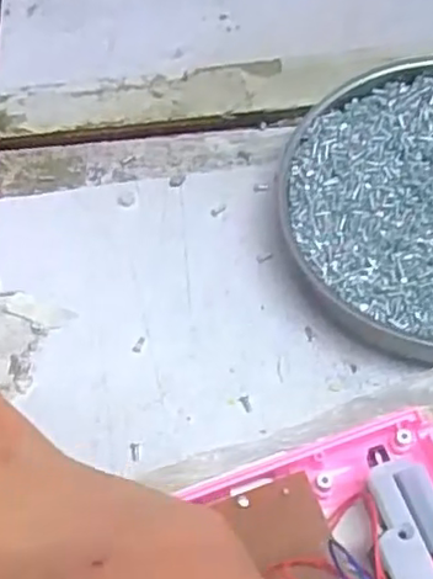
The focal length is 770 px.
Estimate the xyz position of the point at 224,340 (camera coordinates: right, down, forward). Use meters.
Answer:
(0.003, 0.020, 0.301)

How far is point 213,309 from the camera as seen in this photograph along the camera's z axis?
1.010 feet

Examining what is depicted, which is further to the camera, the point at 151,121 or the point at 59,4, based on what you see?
the point at 59,4

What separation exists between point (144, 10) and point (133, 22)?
0.036 feet

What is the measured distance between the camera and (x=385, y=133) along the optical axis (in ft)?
1.041

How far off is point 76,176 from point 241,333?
0.359 ft

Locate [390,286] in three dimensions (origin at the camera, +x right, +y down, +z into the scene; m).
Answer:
(0.065, -0.001, 0.286)

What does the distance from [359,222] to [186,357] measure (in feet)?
0.284

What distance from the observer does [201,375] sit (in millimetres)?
294

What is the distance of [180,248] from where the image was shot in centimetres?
32.3

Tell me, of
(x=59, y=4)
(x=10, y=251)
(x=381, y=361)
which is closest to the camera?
(x=381, y=361)

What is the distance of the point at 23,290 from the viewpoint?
32.4 cm

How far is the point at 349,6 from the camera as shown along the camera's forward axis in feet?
1.284

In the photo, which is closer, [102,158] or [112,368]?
[112,368]

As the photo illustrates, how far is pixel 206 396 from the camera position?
0.288 metres

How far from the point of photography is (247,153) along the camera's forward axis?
34.8 centimetres

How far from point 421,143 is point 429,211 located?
33mm

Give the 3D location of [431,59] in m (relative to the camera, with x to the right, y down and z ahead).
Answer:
(0.091, -0.096, 0.331)

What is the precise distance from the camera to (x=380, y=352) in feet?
0.945

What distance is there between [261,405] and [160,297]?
0.203 feet

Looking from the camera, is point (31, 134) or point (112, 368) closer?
point (112, 368)

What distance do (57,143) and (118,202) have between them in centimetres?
4.4

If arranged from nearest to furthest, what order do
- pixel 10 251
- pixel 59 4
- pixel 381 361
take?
pixel 381 361, pixel 10 251, pixel 59 4
